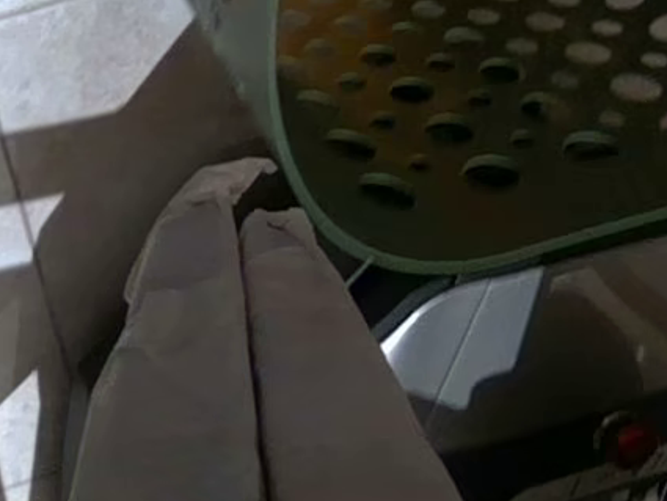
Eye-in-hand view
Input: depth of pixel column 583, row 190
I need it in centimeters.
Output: That's 37.5 cm.
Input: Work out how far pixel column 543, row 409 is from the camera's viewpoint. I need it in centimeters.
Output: It's 51.1 cm away.
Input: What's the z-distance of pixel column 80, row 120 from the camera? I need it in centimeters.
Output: Estimated at 61.5 cm.
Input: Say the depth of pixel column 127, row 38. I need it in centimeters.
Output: Close to 60.3 cm.
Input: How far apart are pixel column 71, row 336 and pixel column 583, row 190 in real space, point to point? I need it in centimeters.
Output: They're about 41.8 cm apart.
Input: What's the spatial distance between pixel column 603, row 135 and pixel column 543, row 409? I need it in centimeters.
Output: Just about 16.1 cm.
